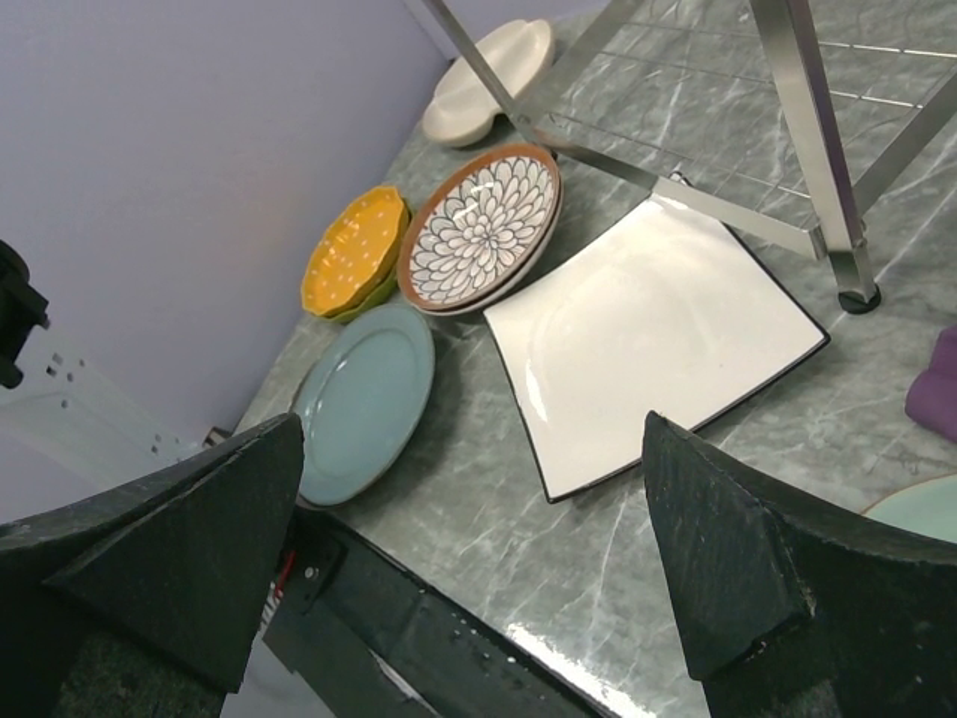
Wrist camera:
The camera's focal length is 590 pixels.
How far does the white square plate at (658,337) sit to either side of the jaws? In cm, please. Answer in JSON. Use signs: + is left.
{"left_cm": -13.1}
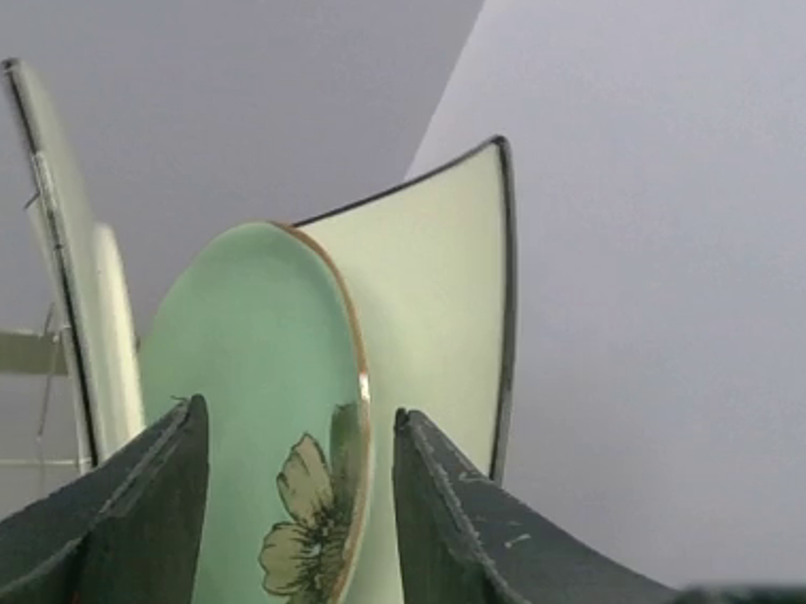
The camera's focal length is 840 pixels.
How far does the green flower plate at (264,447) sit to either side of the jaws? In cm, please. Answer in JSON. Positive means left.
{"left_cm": 2.2}
